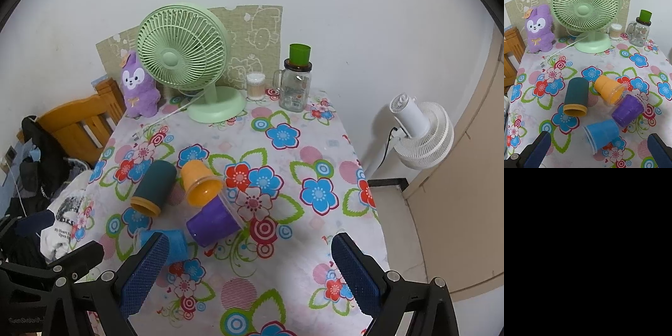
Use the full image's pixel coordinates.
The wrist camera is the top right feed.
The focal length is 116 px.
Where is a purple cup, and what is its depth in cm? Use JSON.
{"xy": [628, 111], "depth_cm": 28.7}
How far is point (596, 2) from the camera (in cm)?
24.1
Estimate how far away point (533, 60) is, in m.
0.445
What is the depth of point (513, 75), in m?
0.606
